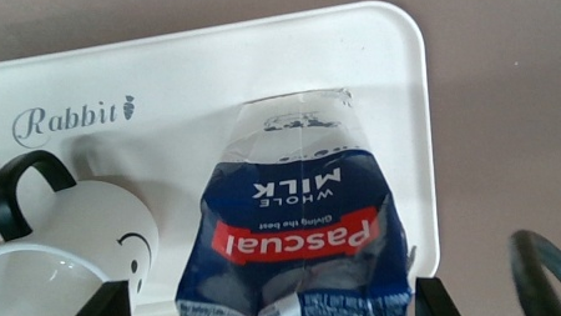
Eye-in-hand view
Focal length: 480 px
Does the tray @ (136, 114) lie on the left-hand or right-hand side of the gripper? left
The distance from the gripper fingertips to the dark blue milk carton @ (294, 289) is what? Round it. 4 centimetres
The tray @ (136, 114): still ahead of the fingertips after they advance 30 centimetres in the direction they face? no
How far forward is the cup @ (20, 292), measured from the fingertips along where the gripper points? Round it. 14 centimetres
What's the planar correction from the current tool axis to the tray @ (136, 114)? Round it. left by 10 centimetres, up by 4 centimetres
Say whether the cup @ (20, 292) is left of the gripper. yes
